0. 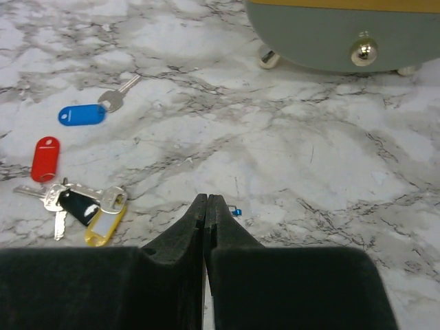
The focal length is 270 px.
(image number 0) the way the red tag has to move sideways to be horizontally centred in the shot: right.
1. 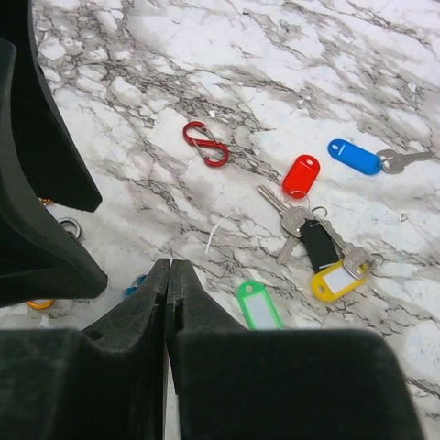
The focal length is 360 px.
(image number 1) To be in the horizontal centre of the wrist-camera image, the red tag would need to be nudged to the left.
